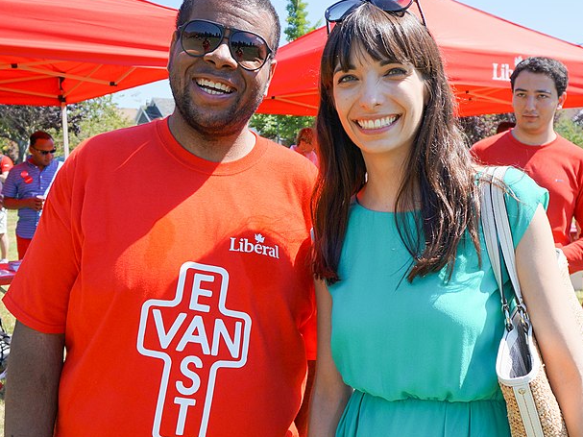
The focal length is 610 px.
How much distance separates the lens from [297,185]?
5.85ft

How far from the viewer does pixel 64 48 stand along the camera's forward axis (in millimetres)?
3782

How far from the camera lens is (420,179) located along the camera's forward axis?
65.4 inches

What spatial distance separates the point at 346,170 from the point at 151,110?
7003 cm

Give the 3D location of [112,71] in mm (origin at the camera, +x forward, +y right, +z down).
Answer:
(5906, -1724, -1420)

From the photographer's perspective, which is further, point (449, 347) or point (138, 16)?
point (138, 16)

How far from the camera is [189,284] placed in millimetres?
1509

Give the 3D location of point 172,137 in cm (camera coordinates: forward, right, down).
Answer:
(167, -33, -22)

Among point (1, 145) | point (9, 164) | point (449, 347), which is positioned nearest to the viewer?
point (449, 347)

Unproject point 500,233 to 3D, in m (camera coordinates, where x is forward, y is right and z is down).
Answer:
(1.48, 0.51, 0.04)

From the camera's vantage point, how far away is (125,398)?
147 cm

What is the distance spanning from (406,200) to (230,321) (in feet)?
1.91

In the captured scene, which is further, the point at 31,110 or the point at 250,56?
the point at 31,110

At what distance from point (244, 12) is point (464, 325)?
3.35 feet

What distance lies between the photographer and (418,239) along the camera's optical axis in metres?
1.59

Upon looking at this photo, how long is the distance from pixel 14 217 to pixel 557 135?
1913cm

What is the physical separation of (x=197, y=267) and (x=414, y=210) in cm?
60

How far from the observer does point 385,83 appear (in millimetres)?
1634

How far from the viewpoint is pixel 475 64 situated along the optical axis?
17.0 feet

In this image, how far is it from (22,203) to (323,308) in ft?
19.8

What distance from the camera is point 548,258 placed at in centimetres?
146

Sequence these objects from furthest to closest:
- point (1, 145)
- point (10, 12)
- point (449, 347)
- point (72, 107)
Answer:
point (1, 145) > point (72, 107) > point (10, 12) > point (449, 347)

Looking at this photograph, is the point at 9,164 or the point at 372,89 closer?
the point at 372,89
